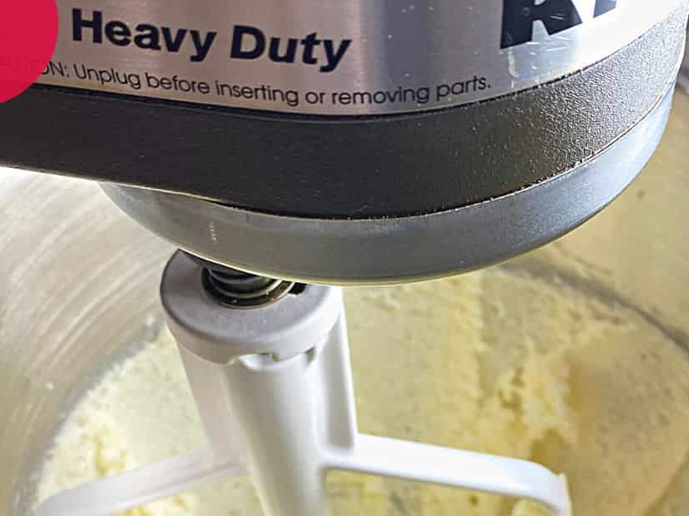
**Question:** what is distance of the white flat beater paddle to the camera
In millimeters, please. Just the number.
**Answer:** 363

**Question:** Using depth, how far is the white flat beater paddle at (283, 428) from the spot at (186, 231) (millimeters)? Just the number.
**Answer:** 94

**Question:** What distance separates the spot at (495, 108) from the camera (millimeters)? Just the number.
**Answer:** 251

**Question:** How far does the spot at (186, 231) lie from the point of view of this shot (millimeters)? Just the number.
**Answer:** 277

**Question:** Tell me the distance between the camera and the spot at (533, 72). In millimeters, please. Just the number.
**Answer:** 250

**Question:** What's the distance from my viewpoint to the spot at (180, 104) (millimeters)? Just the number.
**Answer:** 252

